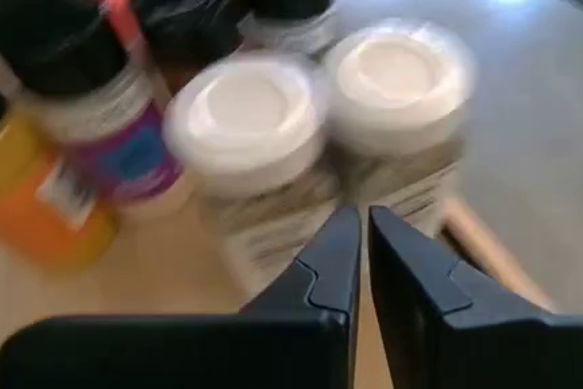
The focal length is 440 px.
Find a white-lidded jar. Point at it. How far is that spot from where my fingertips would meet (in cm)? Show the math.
Where the fingertips would meet: at (365, 223), depth ~ 10.9 cm
White-lidded jar: at (243, 119), depth ~ 12.2 cm
Forward = object depth - fingertip depth = 12.2 - 10.9 = 1.3 cm
Right of the fingertips ~ -3.2 cm
Down from the fingertips ~ -2.7 cm
Straight-line distance = sqrt(forward**2 + right**2 + down**2) = sqrt(1.3**2 + (-3.2)**2 + (-2.7)**2) = 4.4 cm
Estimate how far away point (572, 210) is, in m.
1.141
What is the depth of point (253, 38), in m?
0.188
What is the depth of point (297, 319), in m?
0.035
